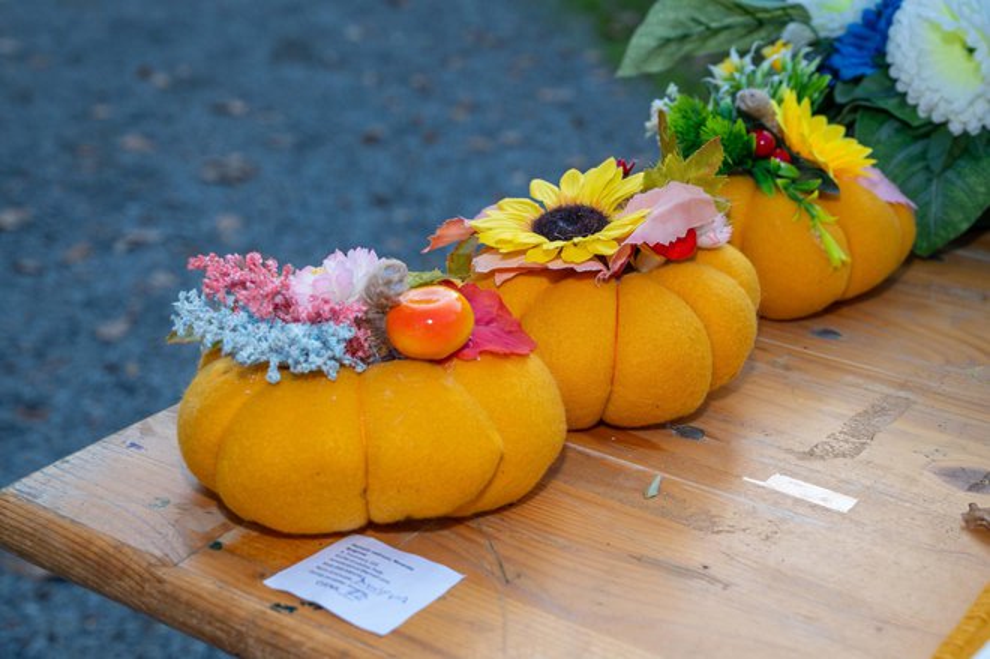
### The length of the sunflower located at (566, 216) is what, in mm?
around 79 millimetres

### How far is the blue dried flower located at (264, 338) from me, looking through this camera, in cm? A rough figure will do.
around 75 centimetres

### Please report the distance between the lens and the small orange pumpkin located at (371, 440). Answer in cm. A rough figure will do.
around 74 centimetres

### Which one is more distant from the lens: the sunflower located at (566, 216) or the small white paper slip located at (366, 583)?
the sunflower

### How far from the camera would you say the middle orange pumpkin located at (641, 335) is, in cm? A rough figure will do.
around 82 centimetres

